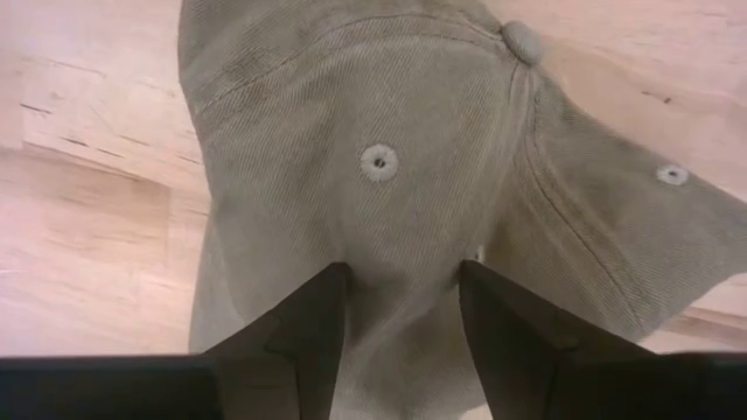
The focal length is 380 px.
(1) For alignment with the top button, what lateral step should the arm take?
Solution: 4 centimeters right.
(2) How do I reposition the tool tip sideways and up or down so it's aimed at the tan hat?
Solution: 0 centimeters left, then 4 centimeters up.
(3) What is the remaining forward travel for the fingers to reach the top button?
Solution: ~3 centimeters.
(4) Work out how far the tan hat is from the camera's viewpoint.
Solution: ~10 centimeters.
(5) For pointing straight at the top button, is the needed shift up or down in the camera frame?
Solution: Up.
